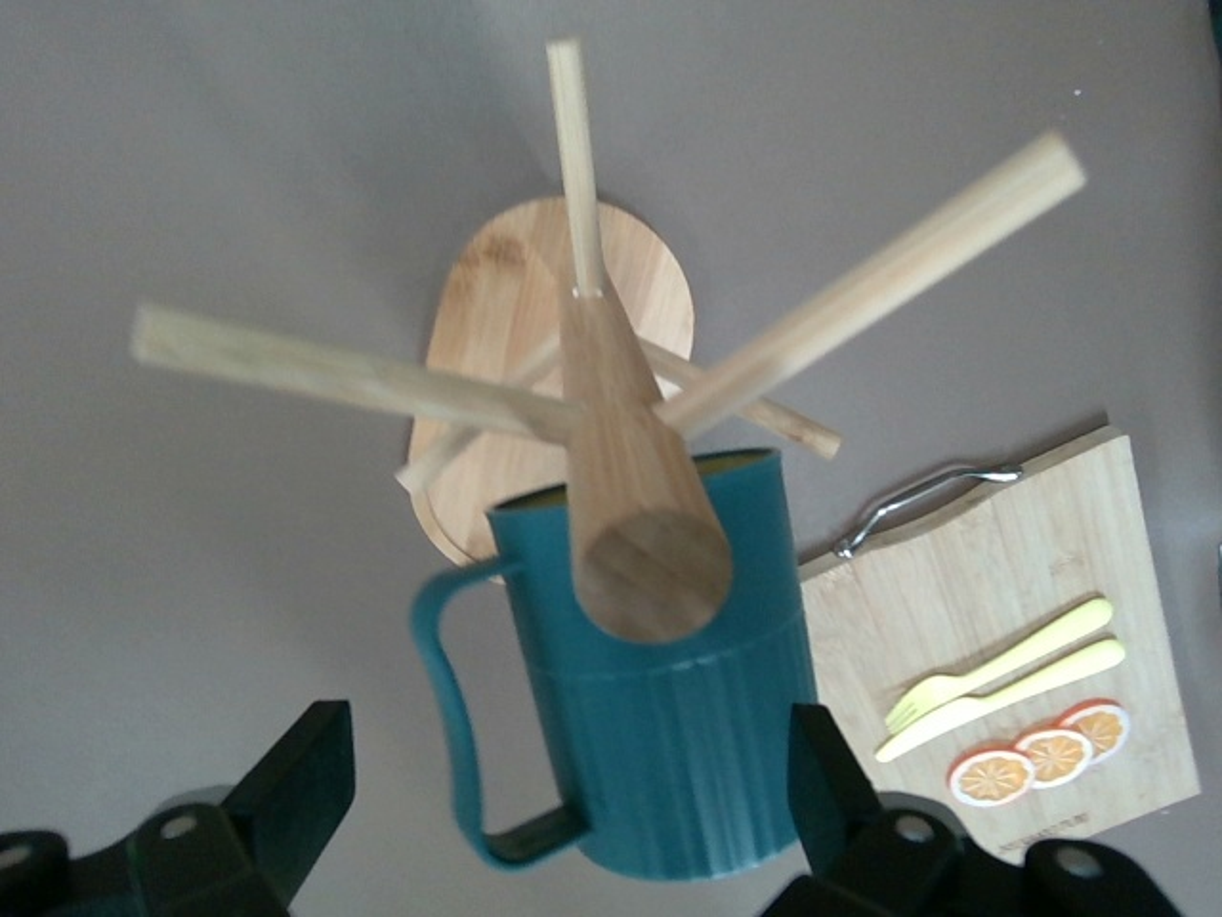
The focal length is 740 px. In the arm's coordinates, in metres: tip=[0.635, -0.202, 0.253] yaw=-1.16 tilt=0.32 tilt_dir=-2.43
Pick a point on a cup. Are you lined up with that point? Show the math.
Cup: at (659, 725)
Going straight down, the gripper lands at: (568, 706)
Error right in the picture ≈ 0.020 m
Error up in the picture ≈ 0.002 m
Picture right, in the arm's axes = (cos(yaw), sin(yaw)) = (cos(-1.16), sin(-1.16)) = (0.399, -0.917)
Picture up, in the arm's axes = (-sin(yaw), cos(yaw)) = (0.917, 0.399)
Move = error right * picture right + error up * picture up = 0.020 * (0.399, -0.917) + 0.002 * (0.917, 0.399) = (0.010, -0.018) m
Target = tip + move = (0.635, -0.202) + (0.010, -0.018) = (0.645, -0.220) m
Length of the move = sqrt(0.010^2 + (-0.018)^2) = 0.021 m
Lined up (within 0.02 m)? 0.021 >= 0.02, so no
